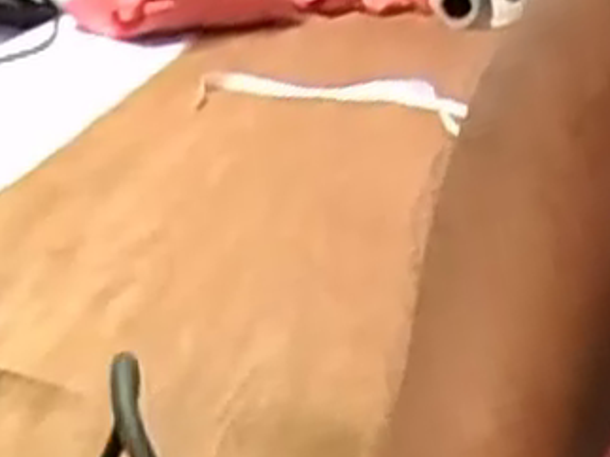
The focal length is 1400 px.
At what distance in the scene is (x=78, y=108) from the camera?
1.48 metres

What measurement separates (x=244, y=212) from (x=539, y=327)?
782mm

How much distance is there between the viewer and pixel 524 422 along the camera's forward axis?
372 mm

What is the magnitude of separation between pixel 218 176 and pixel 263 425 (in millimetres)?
409

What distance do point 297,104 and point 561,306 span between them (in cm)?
105.8

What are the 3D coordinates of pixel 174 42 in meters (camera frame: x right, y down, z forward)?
(-0.149, -0.212, 1.585)

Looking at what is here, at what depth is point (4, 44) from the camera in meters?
1.47

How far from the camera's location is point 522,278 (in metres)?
0.39

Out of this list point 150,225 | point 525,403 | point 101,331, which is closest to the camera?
point 525,403

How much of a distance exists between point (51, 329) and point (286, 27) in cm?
84.6

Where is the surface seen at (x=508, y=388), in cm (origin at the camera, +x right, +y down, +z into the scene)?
(5.3, 4.2, 37.6)

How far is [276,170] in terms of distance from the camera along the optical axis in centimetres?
124.8

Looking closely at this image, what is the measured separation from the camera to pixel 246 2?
163.0cm

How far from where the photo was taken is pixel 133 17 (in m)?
1.58

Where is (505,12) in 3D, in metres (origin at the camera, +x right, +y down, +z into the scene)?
(0.258, -0.280, 1.828)

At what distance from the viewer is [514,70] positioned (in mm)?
411

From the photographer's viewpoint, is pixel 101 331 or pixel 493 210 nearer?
pixel 493 210

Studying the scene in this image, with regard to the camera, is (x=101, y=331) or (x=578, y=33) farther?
(x=101, y=331)

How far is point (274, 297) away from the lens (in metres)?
1.00

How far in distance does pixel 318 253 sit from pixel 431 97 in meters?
0.43

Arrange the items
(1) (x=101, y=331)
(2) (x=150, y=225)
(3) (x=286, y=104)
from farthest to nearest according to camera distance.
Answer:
(3) (x=286, y=104) → (2) (x=150, y=225) → (1) (x=101, y=331)

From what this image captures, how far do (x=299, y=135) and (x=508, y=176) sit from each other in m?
0.95
